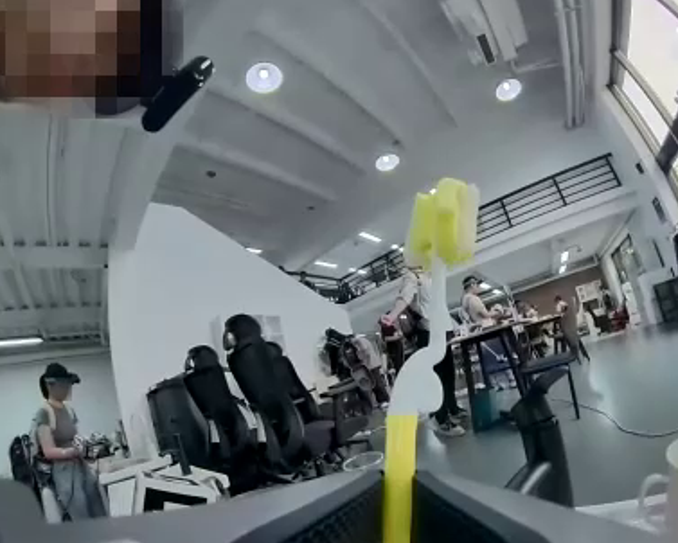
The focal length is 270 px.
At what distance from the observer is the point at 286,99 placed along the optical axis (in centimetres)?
531.7

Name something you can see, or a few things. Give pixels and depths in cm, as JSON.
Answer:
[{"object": "yellow brush", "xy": [400, 511], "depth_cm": 8.0}]

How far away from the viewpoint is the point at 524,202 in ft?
16.113

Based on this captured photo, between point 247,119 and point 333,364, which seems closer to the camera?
point 333,364

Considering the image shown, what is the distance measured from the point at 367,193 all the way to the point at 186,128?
460.1 cm

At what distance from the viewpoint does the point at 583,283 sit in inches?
205.16

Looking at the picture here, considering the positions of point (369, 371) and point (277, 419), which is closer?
point (277, 419)

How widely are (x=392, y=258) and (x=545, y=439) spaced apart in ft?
25.229

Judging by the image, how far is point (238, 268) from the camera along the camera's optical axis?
4.196m

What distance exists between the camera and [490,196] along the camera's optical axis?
5.483 metres

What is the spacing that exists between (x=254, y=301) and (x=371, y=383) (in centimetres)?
223.4

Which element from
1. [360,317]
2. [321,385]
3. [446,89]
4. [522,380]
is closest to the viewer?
[522,380]

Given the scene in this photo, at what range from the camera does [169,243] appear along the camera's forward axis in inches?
137.59

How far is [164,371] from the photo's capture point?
2621mm

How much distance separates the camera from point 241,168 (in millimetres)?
6459

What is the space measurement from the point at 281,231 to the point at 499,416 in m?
8.365

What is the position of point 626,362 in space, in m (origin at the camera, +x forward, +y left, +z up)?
(1.753, -3.013, -0.793)

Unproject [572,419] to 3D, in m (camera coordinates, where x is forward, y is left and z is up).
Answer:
(1.152, -1.496, -0.902)
